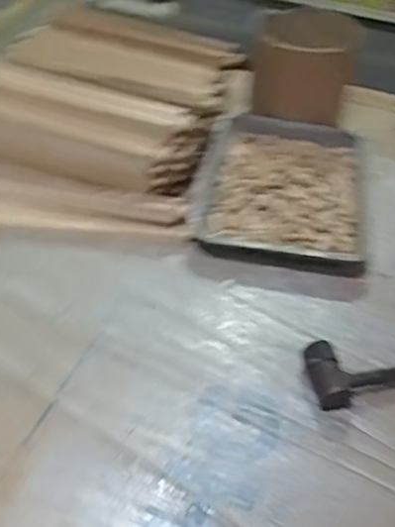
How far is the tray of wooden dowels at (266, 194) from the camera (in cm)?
113.4
